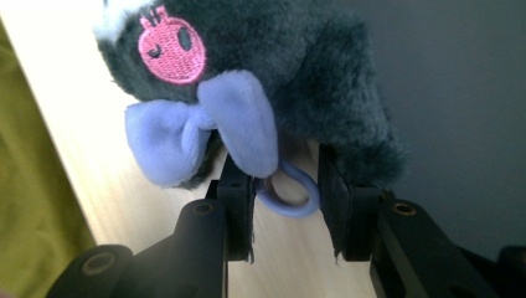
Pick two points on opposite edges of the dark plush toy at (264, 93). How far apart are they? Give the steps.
Real span ~ 7.2 cm
Endpoints: (129, 93), (377, 93)
Span in pixels = 377 - 129 = 248 px
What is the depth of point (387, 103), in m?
0.099
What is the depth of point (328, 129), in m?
0.070
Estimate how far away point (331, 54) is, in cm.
6.4
